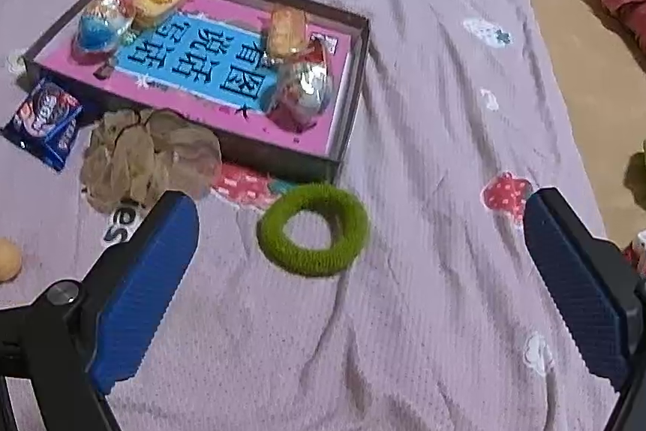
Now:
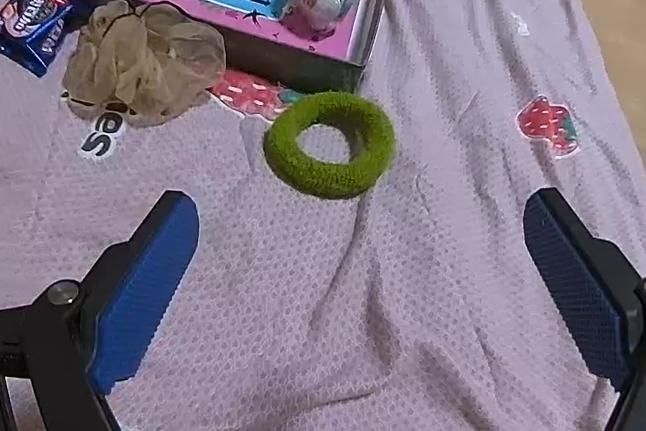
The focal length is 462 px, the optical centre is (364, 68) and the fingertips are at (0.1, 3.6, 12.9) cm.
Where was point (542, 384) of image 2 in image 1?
[496, 426]
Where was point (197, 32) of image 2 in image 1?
[196, 138]
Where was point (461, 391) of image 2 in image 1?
out of view
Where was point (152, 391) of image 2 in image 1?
out of view
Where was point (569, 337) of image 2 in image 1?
[521, 387]
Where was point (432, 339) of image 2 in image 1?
[399, 391]
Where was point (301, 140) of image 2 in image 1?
[289, 227]
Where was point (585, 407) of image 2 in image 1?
out of view
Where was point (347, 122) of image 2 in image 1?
[327, 210]
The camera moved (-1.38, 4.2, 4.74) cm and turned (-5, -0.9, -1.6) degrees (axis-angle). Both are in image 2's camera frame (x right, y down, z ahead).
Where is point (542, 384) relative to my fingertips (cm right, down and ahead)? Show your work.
Same point in image 1: (496, 426)
Lens distortion: too large to triangulate
Depth ≈ 19.1 cm
Right of the camera ≈ 9.6 cm
Down from the camera ≈ 16.9 cm
Offset = (right, down, depth) - fingertips = (9.6, 16.9, 19.1) - (0.1, 3.6, 12.9) = (9.5, 13.3, 6.2) cm
Between the fingers? no
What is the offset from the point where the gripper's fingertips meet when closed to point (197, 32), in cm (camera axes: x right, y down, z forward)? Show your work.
Same point in image 1: (196, 138)
Lens distortion: too large to triangulate
Depth ≈ 28.5 cm
Right of the camera ≈ -10.8 cm
Down from the camera ≈ -2.3 cm
Offset = (right, down, depth) - fingertips = (-10.8, -2.3, 28.5) - (0.1, 3.6, 12.9) = (-10.9, -5.9, 15.6) cm
Between the fingers? no
